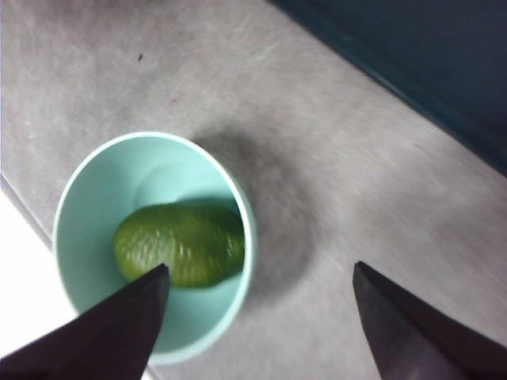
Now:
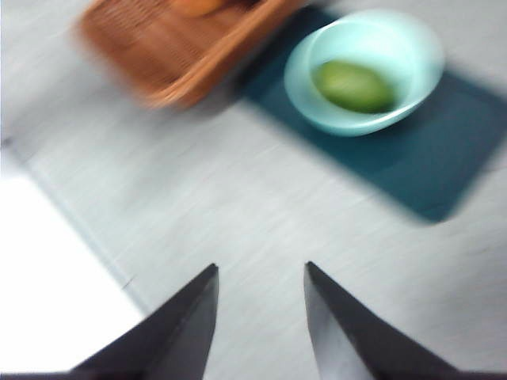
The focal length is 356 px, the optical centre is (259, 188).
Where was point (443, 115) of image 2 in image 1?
out of view
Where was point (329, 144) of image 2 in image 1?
[363, 43]
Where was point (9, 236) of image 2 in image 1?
out of view
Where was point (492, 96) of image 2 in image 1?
out of view
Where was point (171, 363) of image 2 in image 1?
on the gripper
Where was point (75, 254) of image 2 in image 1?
[10, 220]
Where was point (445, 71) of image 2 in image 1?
out of view
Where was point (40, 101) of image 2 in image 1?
out of view
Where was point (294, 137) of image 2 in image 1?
[303, 31]
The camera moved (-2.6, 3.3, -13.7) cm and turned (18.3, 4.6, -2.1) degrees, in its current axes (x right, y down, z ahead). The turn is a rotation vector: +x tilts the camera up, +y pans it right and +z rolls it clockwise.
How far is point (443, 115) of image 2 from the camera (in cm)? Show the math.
Same point in image 1: out of view, so can't triangulate
Depth by eye ~ 35.5 cm
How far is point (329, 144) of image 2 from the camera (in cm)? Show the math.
Same point in image 1: (363, 43)
Lens distortion: small
Without the rotation = (363, 43) rotated by (-18.3, -4.6, 2.1) degrees = (329, 168)
Disparity in y = 168 - 144 = 24 px
Pixels from centre = 168 - 188 = -20 px
Depth = (focal length * move down - pixels from centre * move ahead) / disparity = (356 * 3.3 - (-20) * (-13.7)) / 24 = (1174.8 - 274) / 24 = 900.8 / 24 = 37.5 cm
